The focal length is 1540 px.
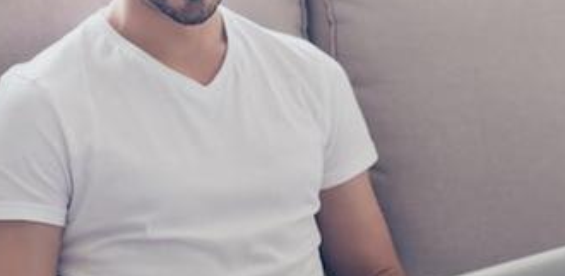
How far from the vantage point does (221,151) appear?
1701 millimetres

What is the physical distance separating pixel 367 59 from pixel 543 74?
24cm

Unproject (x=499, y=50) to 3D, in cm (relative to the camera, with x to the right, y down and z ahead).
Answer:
(28, -11, 201)

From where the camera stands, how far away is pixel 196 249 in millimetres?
1680

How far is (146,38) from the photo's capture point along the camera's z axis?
1715 mm

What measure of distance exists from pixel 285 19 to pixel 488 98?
282 mm

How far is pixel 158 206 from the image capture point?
1.65m

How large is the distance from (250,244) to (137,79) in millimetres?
220

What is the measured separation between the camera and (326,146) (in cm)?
182

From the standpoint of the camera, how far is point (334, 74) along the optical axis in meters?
1.84

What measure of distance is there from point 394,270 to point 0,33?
1.78ft

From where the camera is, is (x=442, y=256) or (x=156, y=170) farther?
(x=442, y=256)

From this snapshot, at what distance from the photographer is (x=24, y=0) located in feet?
5.99

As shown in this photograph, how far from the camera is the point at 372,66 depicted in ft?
6.46

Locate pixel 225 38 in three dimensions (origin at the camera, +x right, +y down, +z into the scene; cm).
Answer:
(-7, -12, 179)

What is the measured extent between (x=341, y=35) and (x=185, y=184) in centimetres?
41

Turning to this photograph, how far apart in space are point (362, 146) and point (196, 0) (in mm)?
299

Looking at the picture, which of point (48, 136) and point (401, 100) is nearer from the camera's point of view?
point (48, 136)

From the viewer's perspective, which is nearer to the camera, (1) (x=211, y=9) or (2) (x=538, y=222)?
(1) (x=211, y=9)

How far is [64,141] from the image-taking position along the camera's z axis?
5.34 ft

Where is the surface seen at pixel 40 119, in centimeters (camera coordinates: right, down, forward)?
(-25, -2, 162)
